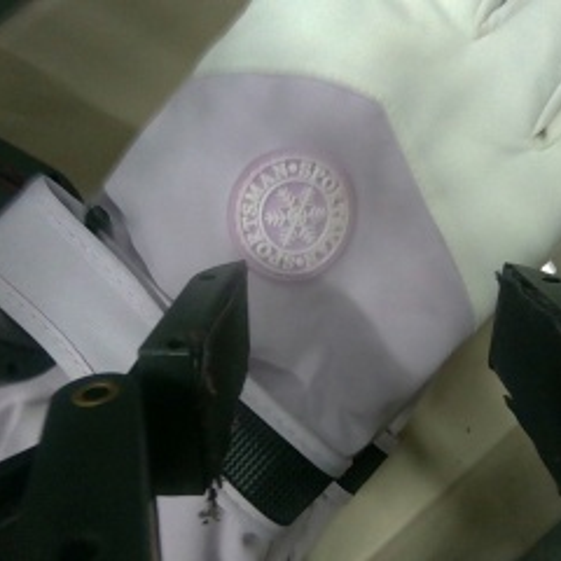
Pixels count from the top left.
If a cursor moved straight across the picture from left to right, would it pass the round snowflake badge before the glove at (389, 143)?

yes

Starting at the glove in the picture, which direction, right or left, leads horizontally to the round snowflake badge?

left

